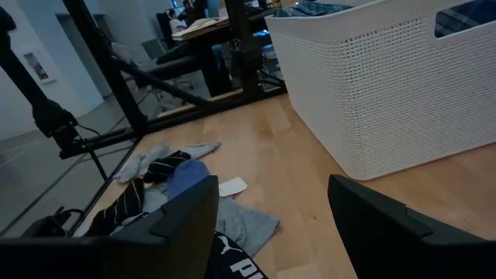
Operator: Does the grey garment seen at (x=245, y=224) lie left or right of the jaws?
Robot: left
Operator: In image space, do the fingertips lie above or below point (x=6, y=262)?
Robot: above
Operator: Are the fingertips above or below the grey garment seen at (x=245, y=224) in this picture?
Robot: above
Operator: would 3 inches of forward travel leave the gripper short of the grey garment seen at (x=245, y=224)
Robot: yes
